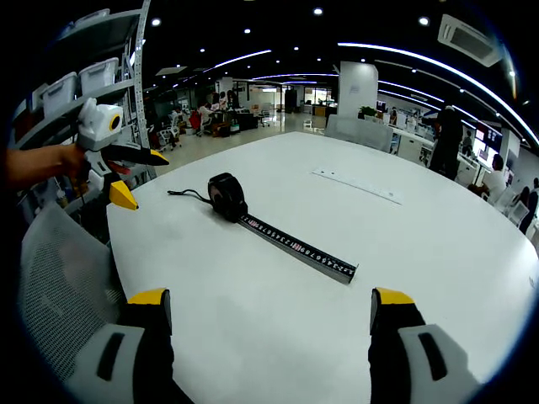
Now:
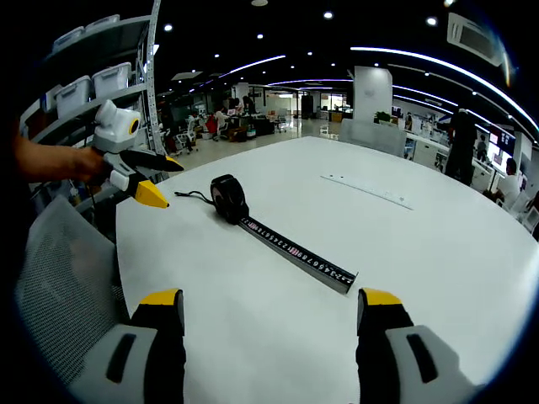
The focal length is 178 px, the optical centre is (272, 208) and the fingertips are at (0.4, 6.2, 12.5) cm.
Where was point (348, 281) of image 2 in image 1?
[350, 272]
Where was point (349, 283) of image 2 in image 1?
[351, 274]
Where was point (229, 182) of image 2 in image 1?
[228, 181]
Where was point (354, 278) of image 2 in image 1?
[355, 269]
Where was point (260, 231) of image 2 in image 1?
[261, 228]
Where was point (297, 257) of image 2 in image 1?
[301, 252]
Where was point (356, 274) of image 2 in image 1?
[357, 266]
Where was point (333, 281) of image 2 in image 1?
[336, 273]
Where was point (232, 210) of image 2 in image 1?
[232, 209]
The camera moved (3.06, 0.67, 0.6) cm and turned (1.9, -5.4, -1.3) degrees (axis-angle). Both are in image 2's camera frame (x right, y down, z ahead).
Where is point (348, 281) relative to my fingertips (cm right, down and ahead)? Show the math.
Match in image 1: (350, 272)
Lens distortion: significant, but it mostly cancels in the depth
Corrected for the turn = (350, 272) rotated by (-1.9, 5.4, 1.3) degrees = (370, 284)
Disparity in x = 370 - 348 = 22 px
Pixels from centre = 370 - 272 = 98 px
Depth = (focal length * move right - pixels from centre * move ahead) / disparity = (178 * 3.06 - 98 * 0.6) / 22 = (544.68 - 58.8) / 22 = 485.88 / 22 = 22.1 cm
Right of the camera ≈ 10.7 cm
Down from the camera ≈ 10.3 cm
From the fingertips = (right, down, depth) - fingertips = (10.7, 10.3, 22.1) - (0.4, 6.2, 12.5) = (10.3, 4.1, 9.6) cm
Would the fingertips close on that exact spot? no
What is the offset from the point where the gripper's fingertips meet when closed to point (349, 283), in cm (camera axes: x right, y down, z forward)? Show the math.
Match in image 1: (351, 274)
Lens distortion: significant, but it mostly cancels in the depth
Corrected for the turn = (351, 274) rotated by (-1.9, 5.4, 1.3) degrees = (372, 286)
Disparity in x = 372 - 349 = 23 px
Pixels from centre = 372 - 272 = 100 px
Depth = (focal length * move right - pixels from centre * move ahead) / disparity = (178 * 3.06 - 100 * 0.6) / 23 = (544.68 - 60) / 23 = 484.68 / 23 = 21.1 cm
Right of the camera ≈ 10.5 cm
Down from the camera ≈ 10.2 cm
From the fingertips = (right, down, depth) - fingertips = (10.5, 10.2, 21.1) - (0.4, 6.2, 12.5) = (10.1, 4.0, 8.6) cm
Would the fingertips close on that exact spot? no
